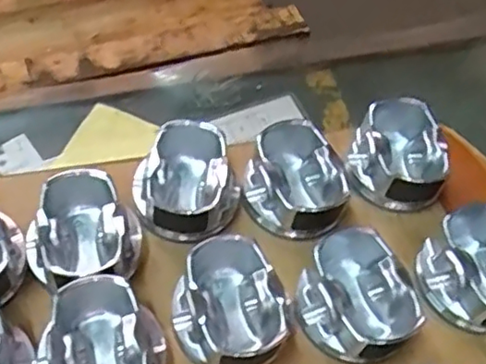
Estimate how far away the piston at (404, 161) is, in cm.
42.8
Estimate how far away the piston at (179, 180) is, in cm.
40.8
